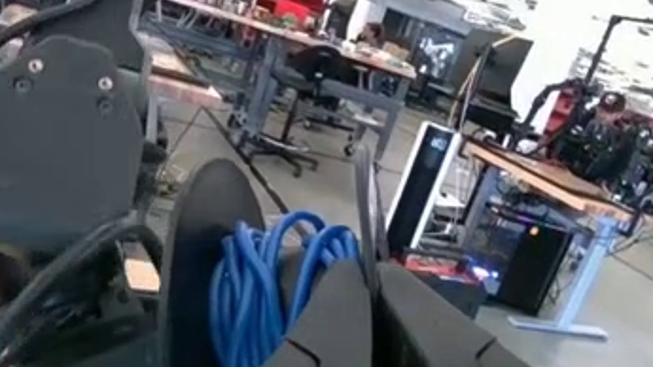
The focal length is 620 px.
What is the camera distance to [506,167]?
334.4 cm

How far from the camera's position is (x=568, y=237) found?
3330 mm

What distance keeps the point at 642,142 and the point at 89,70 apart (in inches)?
149.33

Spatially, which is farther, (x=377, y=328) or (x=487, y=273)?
(x=487, y=273)

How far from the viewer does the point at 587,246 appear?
10.984ft

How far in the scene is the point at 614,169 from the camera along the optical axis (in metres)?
3.540

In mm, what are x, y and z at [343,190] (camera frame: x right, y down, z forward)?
(122, 48, 4566)

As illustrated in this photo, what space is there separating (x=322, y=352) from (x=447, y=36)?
5.408m

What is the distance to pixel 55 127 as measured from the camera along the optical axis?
22.1 centimetres

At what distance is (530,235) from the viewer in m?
3.371

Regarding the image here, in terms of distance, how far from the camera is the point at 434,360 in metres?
0.068

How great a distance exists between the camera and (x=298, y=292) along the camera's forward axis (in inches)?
4.67

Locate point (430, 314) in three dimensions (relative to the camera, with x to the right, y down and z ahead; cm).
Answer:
(1.3, 1.7, 8.0)

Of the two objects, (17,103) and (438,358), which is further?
(17,103)

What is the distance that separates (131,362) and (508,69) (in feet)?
12.895
